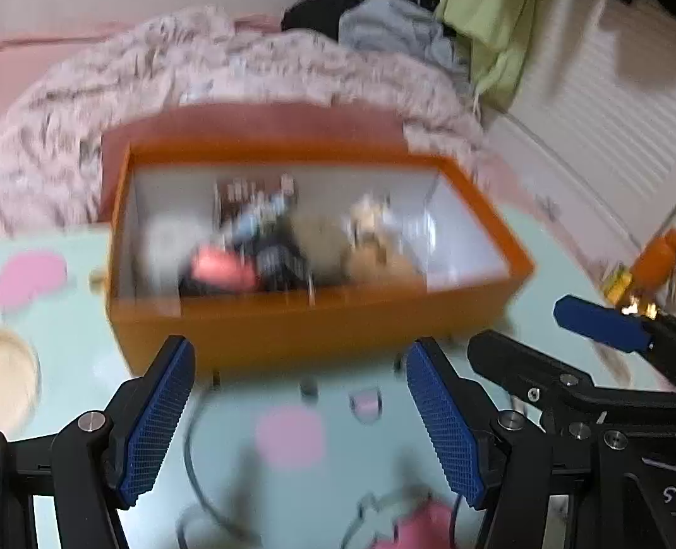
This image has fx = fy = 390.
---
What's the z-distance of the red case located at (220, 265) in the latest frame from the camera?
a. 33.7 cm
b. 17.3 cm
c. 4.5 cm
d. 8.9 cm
b.
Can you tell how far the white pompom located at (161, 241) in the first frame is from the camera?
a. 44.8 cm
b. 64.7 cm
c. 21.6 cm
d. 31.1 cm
c.
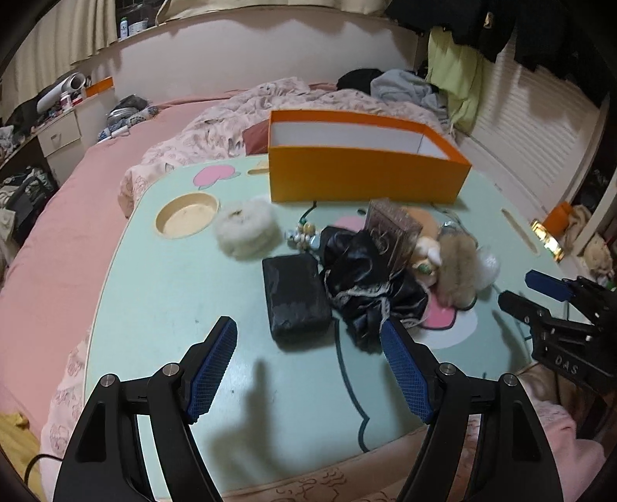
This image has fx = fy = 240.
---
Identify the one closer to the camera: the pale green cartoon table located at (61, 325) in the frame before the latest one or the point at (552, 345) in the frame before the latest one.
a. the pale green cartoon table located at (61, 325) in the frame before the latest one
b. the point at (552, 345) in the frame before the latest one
a.
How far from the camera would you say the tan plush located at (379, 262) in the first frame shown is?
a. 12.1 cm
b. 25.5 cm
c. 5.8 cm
b.
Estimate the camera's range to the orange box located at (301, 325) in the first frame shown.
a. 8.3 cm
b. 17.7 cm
b.
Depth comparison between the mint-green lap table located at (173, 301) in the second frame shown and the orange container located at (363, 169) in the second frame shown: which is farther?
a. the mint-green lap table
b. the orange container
b.
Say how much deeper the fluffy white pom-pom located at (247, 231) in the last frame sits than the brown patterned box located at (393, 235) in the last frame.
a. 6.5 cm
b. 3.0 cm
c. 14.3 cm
b.
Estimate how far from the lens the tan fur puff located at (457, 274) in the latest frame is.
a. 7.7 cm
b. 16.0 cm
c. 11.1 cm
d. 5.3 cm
b.
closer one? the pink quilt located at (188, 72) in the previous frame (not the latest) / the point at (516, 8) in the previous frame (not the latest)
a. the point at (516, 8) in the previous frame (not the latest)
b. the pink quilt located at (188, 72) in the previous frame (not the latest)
b.
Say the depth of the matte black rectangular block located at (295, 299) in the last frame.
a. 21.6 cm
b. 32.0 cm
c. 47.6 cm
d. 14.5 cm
d.
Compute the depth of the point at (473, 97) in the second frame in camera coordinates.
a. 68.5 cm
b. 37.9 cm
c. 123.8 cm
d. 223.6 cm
a.
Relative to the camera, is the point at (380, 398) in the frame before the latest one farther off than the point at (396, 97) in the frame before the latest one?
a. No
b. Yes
a.
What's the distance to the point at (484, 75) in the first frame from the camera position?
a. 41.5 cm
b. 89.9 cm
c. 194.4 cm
b.
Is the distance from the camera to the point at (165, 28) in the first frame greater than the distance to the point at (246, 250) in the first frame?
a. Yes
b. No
a.
